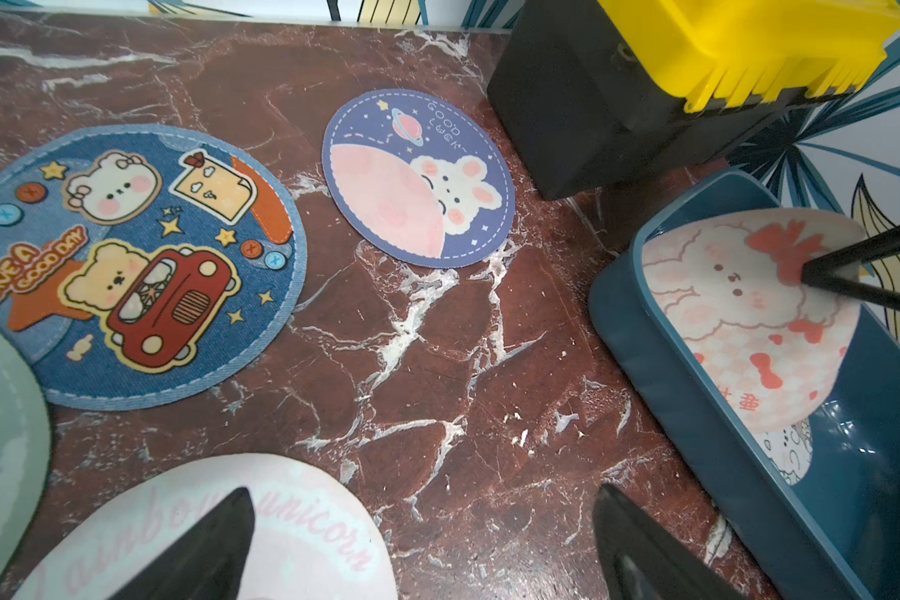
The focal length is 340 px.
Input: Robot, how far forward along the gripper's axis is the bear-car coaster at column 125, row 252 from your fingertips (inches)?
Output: 5.4 inches.
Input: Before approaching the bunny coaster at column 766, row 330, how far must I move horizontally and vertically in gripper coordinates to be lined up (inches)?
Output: 10.4 inches right, 1.9 inches down.
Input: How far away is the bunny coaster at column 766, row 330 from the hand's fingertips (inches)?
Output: 12.5 inches.
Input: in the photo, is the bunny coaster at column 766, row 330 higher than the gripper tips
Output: Yes.
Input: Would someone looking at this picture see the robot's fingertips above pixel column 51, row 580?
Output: Yes.
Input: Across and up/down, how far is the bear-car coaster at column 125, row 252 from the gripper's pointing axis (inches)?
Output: 7.1 inches left, 0.8 inches up.
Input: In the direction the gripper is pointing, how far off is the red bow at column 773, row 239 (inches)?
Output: 8.1 inches.
